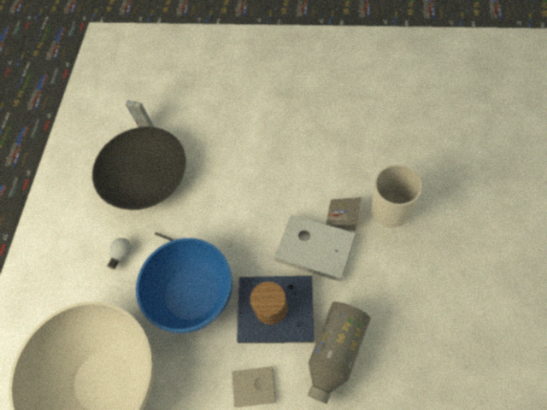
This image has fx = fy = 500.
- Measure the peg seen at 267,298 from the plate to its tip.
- 5.5 centimetres.
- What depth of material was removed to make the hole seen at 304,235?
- 1.7 centimetres.
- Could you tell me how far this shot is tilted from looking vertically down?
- 26°.
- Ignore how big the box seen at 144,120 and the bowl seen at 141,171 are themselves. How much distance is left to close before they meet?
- 1.2 centimetres.
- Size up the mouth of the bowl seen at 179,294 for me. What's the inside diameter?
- 14.1 centimetres.
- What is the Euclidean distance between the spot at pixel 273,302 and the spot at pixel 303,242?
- 13.6 centimetres.
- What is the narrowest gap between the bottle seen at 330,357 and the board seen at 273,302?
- 0.7 centimetres.
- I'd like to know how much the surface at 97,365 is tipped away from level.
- 0°.
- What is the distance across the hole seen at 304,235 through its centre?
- 2.0 centimetres.
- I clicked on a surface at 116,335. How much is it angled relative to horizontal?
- 43°.
